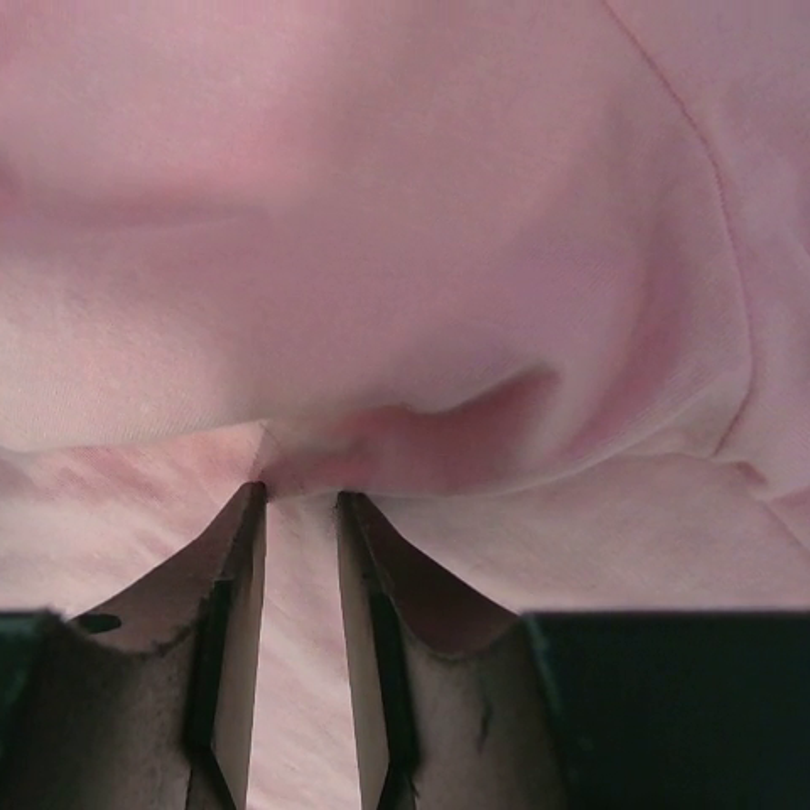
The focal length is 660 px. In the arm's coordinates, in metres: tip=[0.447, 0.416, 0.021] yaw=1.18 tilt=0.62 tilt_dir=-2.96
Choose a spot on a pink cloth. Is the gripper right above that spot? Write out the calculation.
Pink cloth: at (478, 262)
Where the gripper would land: (304, 492)
Gap right in the image ≈ 0.035 m
Gap up in the image ≈ 0.054 m
Image right, in the arm's axes = (cos(yaw), sin(yaw)) = (cos(1.18), sin(1.18)) = (0.381, 0.925)
Image up, in the arm's axes = (-sin(yaw), cos(yaw)) = (-0.925, 0.381)
Move = gap right · image right + gap up · image up = 0.035 · (0.381, 0.925) + 0.054 · (-0.925, 0.381) = (-0.037, 0.053) m
Target = tip + move = (0.447, 0.416) + (-0.037, 0.053) = (0.410, 0.469) m
Distance to move = √((-0.037)² + 0.053²) = 0.065 m
Lined up (within 0.02 m)? 0.065 ≥ 0.02, so no
